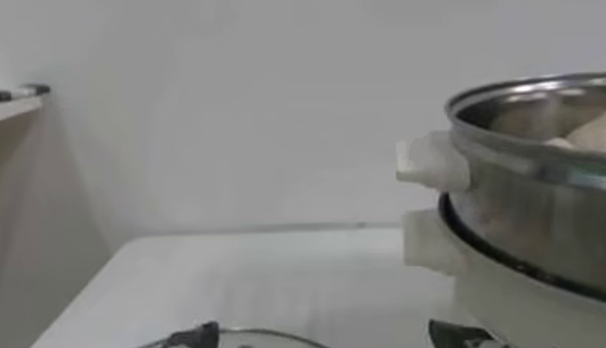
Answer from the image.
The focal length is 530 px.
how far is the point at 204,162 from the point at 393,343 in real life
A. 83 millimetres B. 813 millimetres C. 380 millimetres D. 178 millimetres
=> C.
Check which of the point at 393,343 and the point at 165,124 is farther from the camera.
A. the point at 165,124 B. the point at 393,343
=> A.
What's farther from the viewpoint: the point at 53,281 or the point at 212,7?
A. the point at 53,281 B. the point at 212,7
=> A.
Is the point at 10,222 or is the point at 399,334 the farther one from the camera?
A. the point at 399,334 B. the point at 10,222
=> B.
